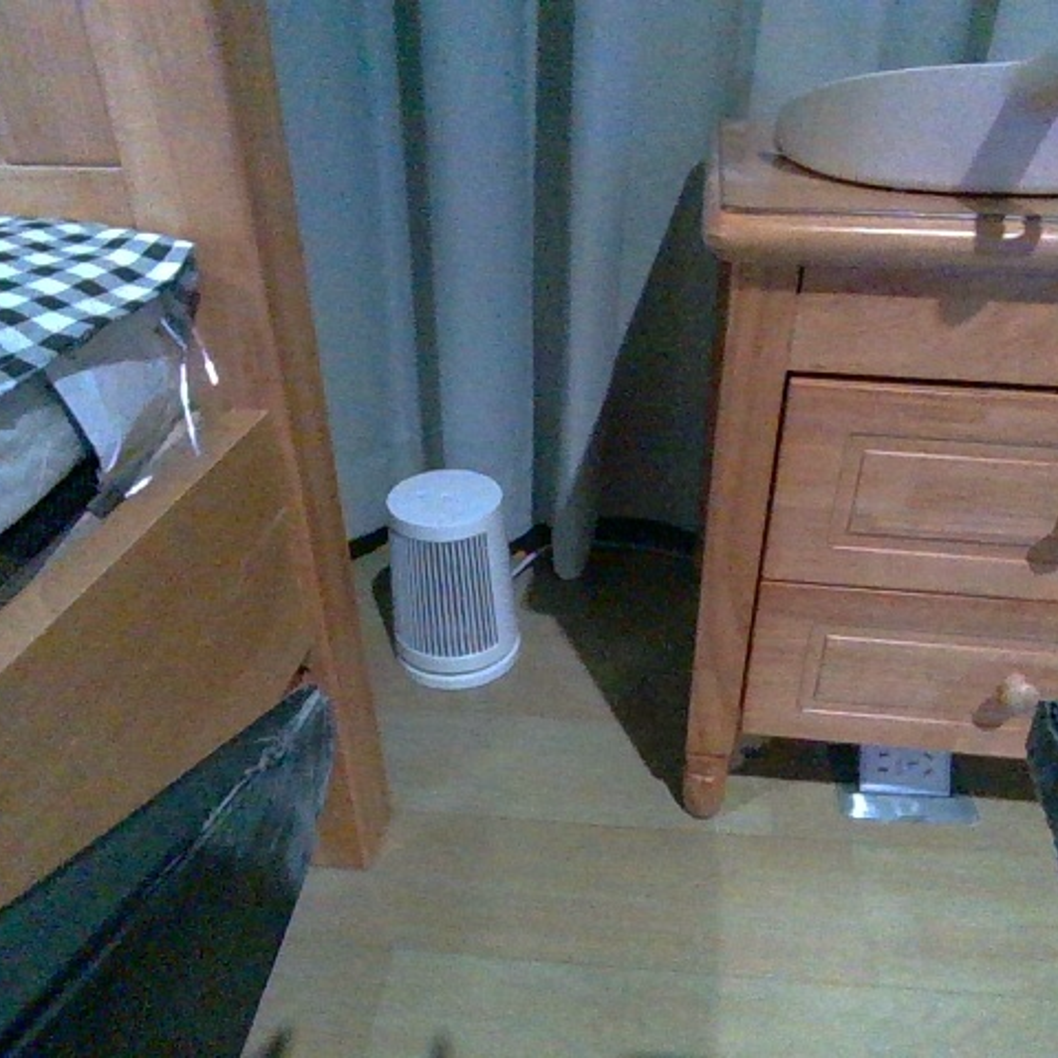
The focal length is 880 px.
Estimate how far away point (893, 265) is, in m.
0.474
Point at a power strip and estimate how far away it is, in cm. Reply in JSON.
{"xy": [898, 772], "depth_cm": 79.7}
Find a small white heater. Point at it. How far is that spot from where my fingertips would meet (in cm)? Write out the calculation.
Where the fingertips would meet: at (677, 726), depth ≈ 10.2 cm
Small white heater: at (450, 576), depth ≈ 85.8 cm
Ahead = object depth − fingertip depth = 85.8 − 10.2 = 75.6 cm
Right of the fingertips ≈ -15.5 cm
Down from the fingertips ≈ 1.3 cm
Distance = √(ahead² + right² + down²) = √(75.6² + (-15.5)² + 1.3²) = 77.2 cm
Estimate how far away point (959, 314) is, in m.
0.493
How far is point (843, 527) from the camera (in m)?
0.576
